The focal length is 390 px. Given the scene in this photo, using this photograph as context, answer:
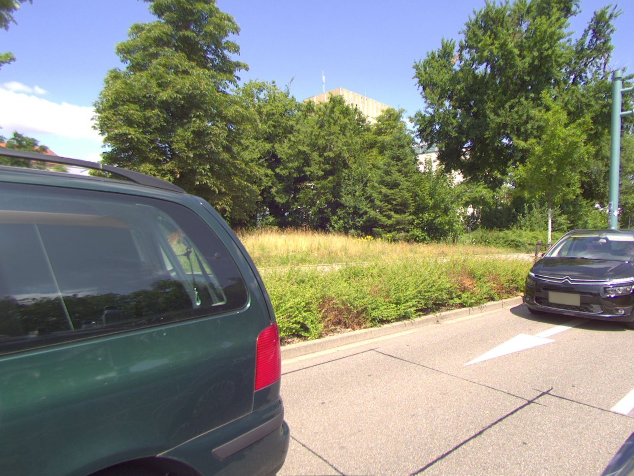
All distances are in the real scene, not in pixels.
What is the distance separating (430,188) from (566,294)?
55.1ft

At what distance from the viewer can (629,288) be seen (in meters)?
6.03

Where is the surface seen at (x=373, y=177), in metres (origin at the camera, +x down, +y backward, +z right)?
(-3.71, -25.02, 3.69)

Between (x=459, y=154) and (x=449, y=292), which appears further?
(x=459, y=154)

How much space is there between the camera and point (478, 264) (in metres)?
7.90

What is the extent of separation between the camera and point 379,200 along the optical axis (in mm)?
22711

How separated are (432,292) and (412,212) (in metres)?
17.4

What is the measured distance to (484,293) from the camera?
7677mm

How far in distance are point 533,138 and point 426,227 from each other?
538 inches

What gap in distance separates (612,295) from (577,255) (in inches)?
47.7

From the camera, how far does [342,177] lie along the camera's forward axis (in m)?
25.4

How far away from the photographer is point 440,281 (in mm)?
7000

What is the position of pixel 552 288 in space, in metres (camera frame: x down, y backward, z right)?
(0.81, -6.42, 3.95)

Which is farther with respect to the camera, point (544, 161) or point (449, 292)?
point (544, 161)

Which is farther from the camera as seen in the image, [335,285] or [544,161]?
[544,161]

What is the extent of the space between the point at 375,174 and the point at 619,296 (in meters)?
22.2

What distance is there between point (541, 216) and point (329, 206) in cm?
1410

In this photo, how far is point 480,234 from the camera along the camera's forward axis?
2449 centimetres

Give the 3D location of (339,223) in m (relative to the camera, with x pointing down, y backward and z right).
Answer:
(-0.94, -25.53, 1.55)

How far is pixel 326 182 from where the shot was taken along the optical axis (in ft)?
93.9

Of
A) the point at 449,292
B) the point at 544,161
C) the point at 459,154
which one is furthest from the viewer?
the point at 459,154

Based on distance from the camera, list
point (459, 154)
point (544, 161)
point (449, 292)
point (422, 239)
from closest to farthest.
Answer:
point (449, 292), point (544, 161), point (422, 239), point (459, 154)

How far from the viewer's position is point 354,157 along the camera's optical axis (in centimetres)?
3122
